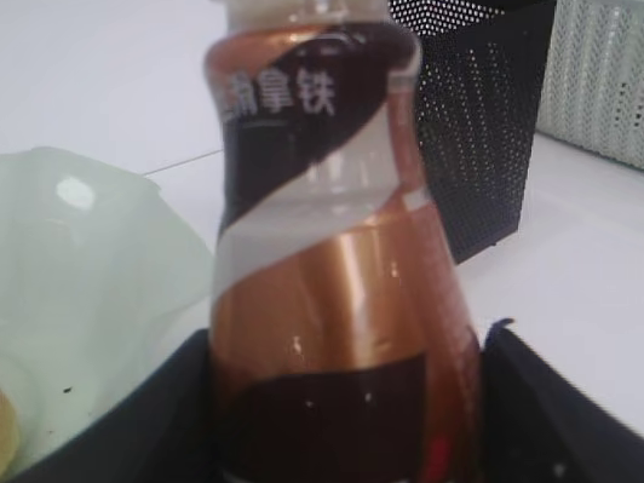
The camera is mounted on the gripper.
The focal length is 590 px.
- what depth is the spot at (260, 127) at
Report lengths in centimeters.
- The range from the camera to the spot at (260, 127) is 8.9 centimeters.
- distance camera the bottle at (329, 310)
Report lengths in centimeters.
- Looking through the camera, the bottle at (329, 310) is about 8.7 centimeters away.
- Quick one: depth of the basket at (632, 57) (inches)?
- The distance between the lens and the basket at (632, 57) is 11.5 inches.
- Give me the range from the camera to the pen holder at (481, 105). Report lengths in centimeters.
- The pen holder at (481, 105) appears at a camera distance of 22.1 centimeters.
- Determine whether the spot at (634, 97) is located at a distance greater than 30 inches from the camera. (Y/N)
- N.
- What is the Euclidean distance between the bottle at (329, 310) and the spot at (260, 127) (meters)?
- The direct distance between the bottle at (329, 310) and the spot at (260, 127) works out to 0.029 meters.
